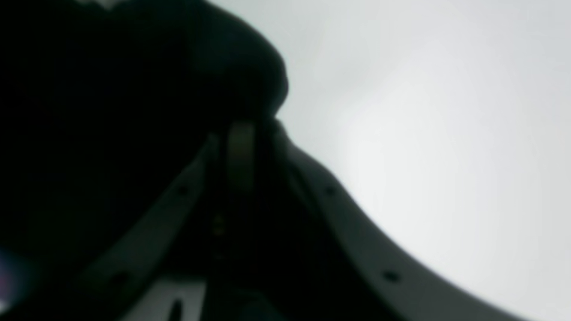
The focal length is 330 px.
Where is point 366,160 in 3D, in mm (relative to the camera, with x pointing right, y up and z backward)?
(70, 0, -295)

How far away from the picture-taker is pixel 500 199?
346 millimetres

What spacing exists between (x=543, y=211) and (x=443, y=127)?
15.5 cm

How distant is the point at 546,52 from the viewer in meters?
0.37

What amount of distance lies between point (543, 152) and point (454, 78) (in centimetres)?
13.8

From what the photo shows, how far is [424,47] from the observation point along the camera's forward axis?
1.040 feet

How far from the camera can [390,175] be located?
0.30 metres

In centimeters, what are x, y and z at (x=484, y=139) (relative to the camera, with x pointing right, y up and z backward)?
(19.5, 2.1, -34.0)

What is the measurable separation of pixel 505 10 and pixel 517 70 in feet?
0.20

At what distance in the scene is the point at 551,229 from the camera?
1.220ft

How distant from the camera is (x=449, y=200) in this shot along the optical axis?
0.33 m

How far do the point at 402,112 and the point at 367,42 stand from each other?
7.0 centimetres

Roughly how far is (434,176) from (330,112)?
118mm

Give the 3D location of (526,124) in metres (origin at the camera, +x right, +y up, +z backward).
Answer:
(0.249, 0.037, -0.361)

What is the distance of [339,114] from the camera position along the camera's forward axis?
28.9 cm

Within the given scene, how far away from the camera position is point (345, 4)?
11.40 inches

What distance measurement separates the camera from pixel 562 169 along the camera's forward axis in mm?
379

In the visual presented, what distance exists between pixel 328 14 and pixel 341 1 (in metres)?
0.02
